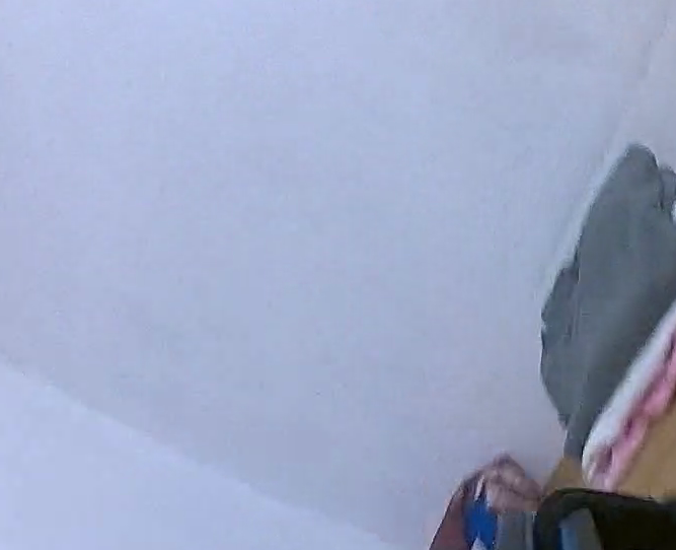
Prompt: the spot at column 505, row 12 or the spot at column 351, row 189 nearer to camera
Response: the spot at column 505, row 12

Prompt: Which of the spot at column 416, row 499 and the spot at column 379, row 121 is the camera farther from?
Response: the spot at column 416, row 499

Prompt: please estimate depth for the spot at column 539, row 242
Response: 989 mm

Prompt: I'd like the distance from the camera to the spot at column 240, row 147.
Response: 1072 mm

Prompt: How far is the spot at column 155, row 27 from me, looking through this camera?
Response: 1024 mm

Prompt: I'd like to know the distance between the spot at column 351, row 189 and the spot at column 505, row 12.
Response: 324 mm

Prompt: How far would I have to move to get from the spot at column 539, row 242 to the spot at column 155, row 27 in a straight line?
Response: 623 mm

